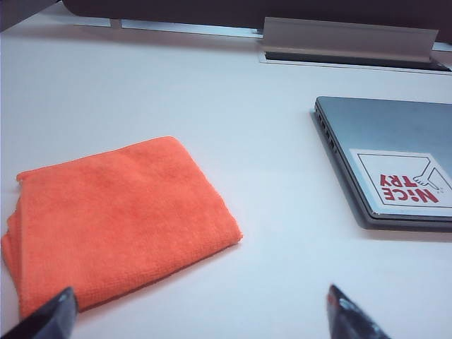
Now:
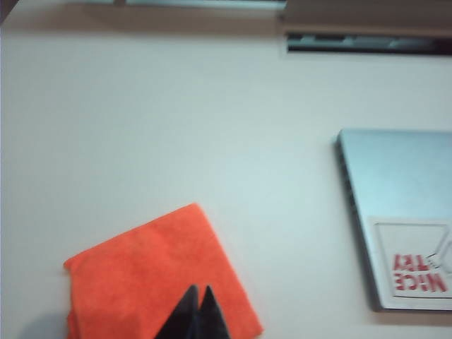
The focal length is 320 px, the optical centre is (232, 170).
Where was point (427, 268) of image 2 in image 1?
[415, 185]
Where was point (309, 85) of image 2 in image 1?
[286, 78]
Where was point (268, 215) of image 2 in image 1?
[247, 155]
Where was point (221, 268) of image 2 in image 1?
[196, 182]
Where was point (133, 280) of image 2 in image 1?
[95, 189]
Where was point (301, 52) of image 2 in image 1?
[278, 61]
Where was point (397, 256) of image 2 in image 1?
[383, 175]
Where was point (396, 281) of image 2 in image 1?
[385, 193]
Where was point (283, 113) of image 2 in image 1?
[262, 93]
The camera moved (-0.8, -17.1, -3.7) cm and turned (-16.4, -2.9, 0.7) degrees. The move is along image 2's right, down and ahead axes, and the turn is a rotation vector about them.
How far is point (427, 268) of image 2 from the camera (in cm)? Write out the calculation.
Match in image 1: (415, 185)
Lens distortion: small
With the camera's turn undone = (415, 185) rotated by (16.4, 2.9, -0.7) degrees = (443, 88)
Parallax in y = 88 − 268 = -180 px
Pixels from centre = 88 − 170 = -82 px
Depth = (focal length × move down − pixels from centre × move ahead) ÷ parallax = (320 × (-17.1) − (-82) × (-3.7)) ÷ (-180) = (-5472 − 303.4) ÷ (-180) = -5775.4 ÷ (-180) = 32.1 cm
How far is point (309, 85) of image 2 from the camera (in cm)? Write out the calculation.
Match in image 1: (286, 78)
Lens distortion: small
With the camera's turn undone = (286, 78) rotated by (16.4, 2.9, -0.7) degrees = (310, -36)
Parallax in y = -36 − 85 = -121 px
Pixels from centre = -36 − 170 = -206 px
Depth = (focal length × move down − pixels from centre × move ahead) ÷ parallax = (320 × (-17.1) − (-206) × (-3.7)) ÷ (-121) = (-5472 − 762.2) ÷ (-121) = -6234.2 ÷ (-121) = 51.5 cm
